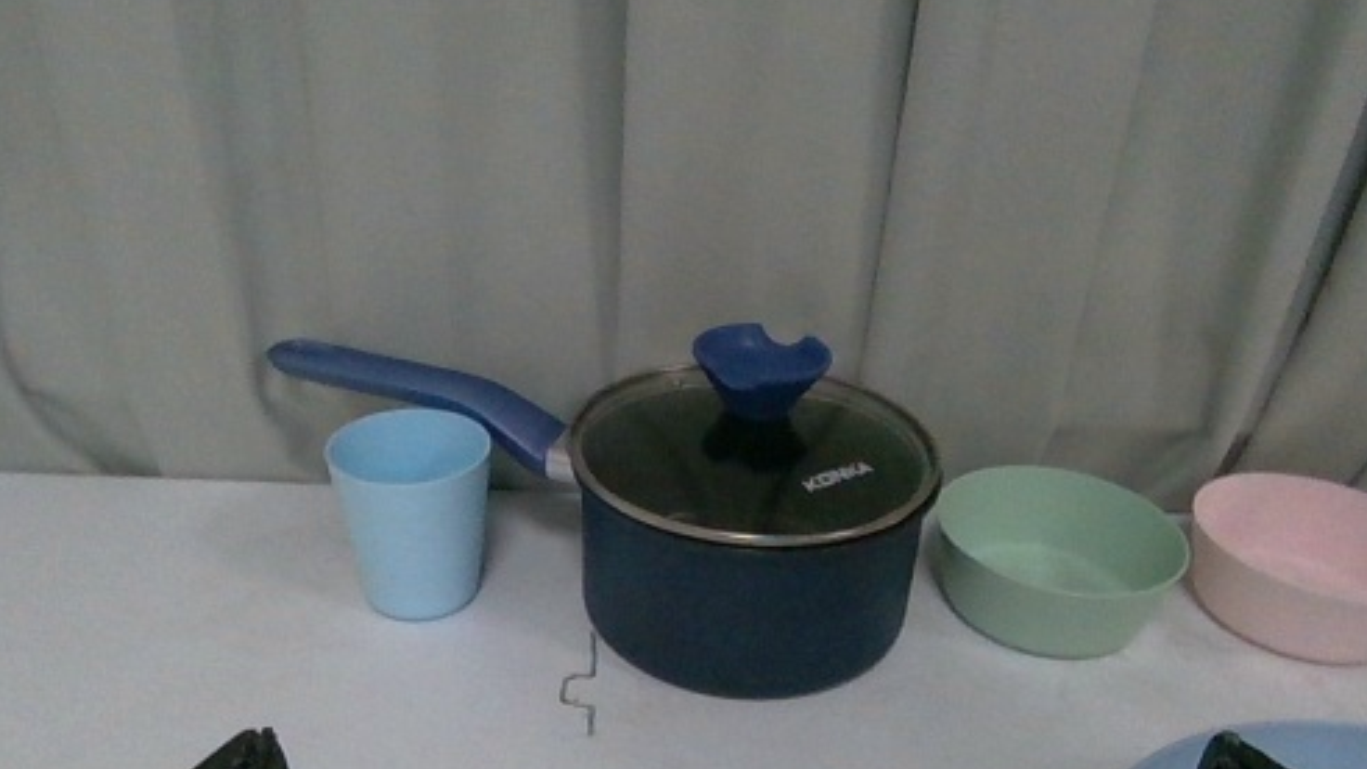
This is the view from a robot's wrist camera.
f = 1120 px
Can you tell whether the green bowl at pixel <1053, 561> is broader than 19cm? No
